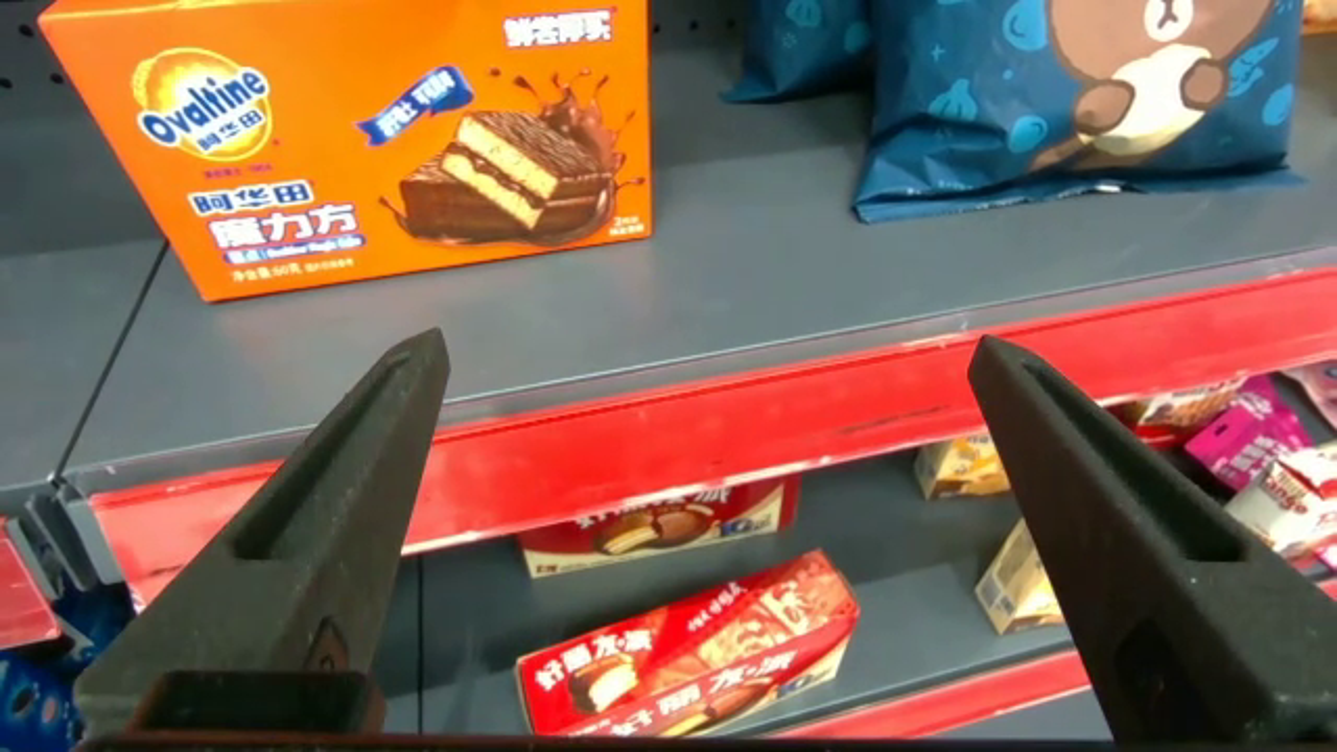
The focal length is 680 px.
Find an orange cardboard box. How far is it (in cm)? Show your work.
Position in the image: (356, 136)
Opposite edges: (113, 151), (652, 151)
Size in pixels = 652 − 113 = 539 px
Physical size ≈ 18.3 cm
Depth = focal length × physical size ÷ size in pixels = 680 × 18.3 ÷ 539 = 23.1 cm
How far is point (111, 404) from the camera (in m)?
0.226
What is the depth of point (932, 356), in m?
0.250
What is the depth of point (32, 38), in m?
0.362
